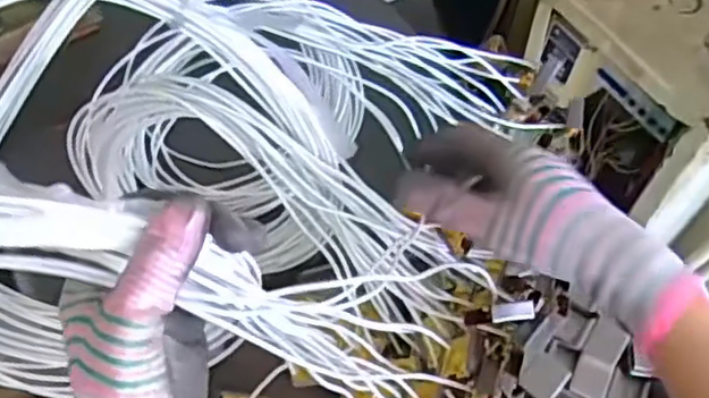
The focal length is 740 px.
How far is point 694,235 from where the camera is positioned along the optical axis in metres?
1.05

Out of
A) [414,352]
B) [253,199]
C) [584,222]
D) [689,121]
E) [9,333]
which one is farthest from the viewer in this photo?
[689,121]

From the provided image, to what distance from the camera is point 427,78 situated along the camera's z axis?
628 millimetres

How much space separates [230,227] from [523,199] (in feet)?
0.49

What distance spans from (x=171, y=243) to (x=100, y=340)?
1.85 inches

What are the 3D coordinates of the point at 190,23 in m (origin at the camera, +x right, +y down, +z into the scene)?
(-0.089, -0.095, 0.406)

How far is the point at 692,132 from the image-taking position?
0.80 m

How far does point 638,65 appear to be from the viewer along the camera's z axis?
83.5 centimetres

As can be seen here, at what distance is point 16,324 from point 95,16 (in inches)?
15.37

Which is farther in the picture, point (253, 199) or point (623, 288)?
point (253, 199)

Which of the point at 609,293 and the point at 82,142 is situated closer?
the point at 609,293

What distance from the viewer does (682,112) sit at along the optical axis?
811 millimetres

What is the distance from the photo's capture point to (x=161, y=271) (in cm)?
29.1

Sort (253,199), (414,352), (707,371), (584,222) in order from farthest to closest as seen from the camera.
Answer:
(253,199), (414,352), (584,222), (707,371)

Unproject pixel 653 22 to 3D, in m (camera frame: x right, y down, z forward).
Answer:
(0.350, -0.206, 0.878)

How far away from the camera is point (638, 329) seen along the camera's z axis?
1.136ft

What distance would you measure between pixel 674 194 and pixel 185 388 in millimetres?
753

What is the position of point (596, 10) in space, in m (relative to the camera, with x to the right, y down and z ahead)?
(0.289, -0.225, 0.898)

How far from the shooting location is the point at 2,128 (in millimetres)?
618

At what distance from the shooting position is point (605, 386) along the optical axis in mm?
533

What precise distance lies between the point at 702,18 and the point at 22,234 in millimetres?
825

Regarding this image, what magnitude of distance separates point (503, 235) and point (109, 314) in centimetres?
19.5
